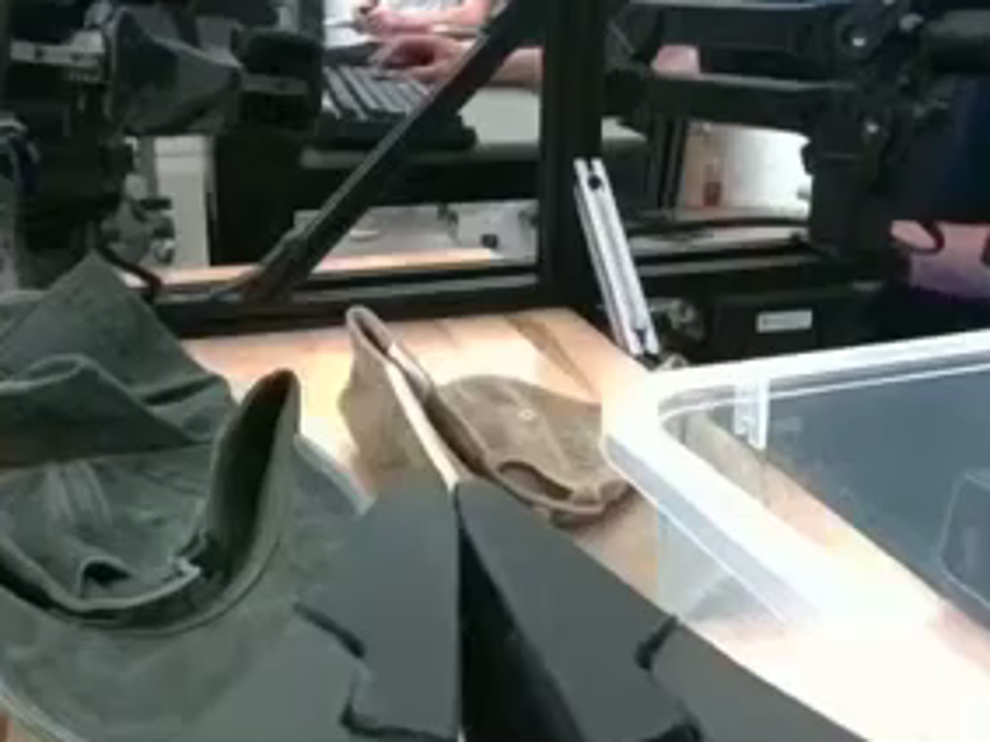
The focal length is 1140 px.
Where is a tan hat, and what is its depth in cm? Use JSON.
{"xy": [515, 428], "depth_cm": 56.3}
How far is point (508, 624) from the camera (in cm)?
8.0
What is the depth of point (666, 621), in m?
0.076
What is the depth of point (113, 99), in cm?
56.5
